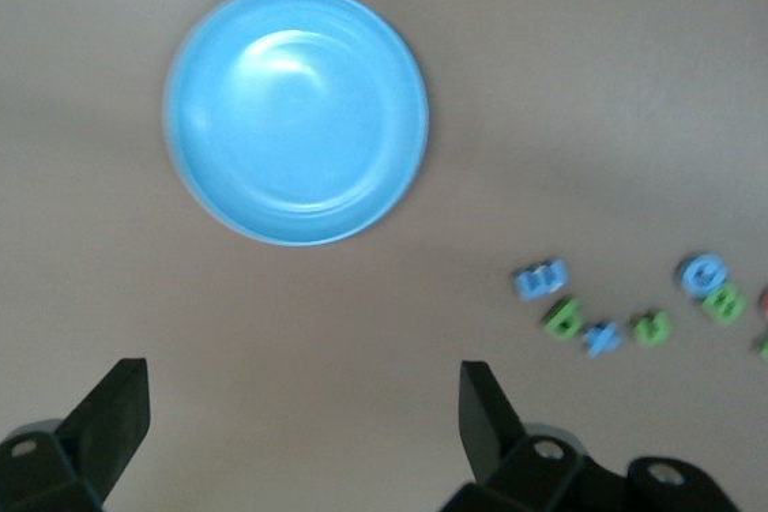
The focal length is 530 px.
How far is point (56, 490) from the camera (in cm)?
8.5
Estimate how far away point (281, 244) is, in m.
0.42
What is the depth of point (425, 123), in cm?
41.5
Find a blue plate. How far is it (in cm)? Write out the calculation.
Pixel: (294, 106)
Edges: (164, 115), (426, 115)
Size in the image = 426 - 164 = 262 px
Actual size ~ 20.2 cm
Distance from the camera = focal length * actual size / size in the image = 530 * 20.2 / 262 = 40.9 cm
